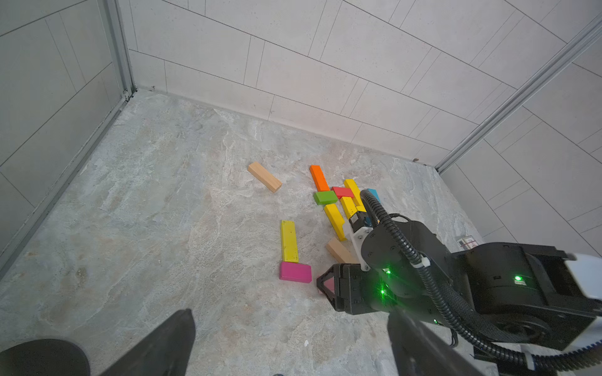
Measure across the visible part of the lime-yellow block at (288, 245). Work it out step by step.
True size ~ 8.1 cm
Edge pixels: (287, 220), (290, 262)
Size in pixels = sqrt((290 - 287)**2 + (262 - 220)**2) = 42 px
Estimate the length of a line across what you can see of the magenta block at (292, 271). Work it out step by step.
True size ~ 6.0 cm
Edge pixels: (280, 270), (311, 274)
Size in pixels = sqrt((311 - 280)**2 + (274 - 270)**2) = 31 px
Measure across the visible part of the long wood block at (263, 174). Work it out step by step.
True size ~ 8.8 cm
Edge pixels: (250, 164), (279, 188)
Size in pixels = sqrt((279 - 250)**2 + (188 - 164)**2) = 38 px
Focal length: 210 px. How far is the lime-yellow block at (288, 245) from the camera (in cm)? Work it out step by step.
Depth = focal length * true size / size in pixels = 210 * 8.1 / 42 = 40.5 cm
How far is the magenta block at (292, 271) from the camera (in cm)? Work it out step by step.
Depth = focal length * true size / size in pixels = 210 * 6.0 / 31 = 40.6 cm
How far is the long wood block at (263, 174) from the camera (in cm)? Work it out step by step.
Depth = focal length * true size / size in pixels = 210 * 8.8 / 38 = 48.6 cm
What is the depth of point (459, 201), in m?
0.81
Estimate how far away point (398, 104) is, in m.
0.68
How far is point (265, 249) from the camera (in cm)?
39.9
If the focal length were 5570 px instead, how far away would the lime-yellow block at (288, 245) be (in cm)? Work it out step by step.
Depth = focal length * true size / size in pixels = 5570 * 8.1 / 42 = 1074.2 cm
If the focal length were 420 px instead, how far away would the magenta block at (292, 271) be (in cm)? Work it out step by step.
Depth = focal length * true size / size in pixels = 420 * 6.0 / 31 = 81.3 cm
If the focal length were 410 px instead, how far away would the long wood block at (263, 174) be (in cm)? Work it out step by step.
Depth = focal length * true size / size in pixels = 410 * 8.8 / 38 = 94.9 cm
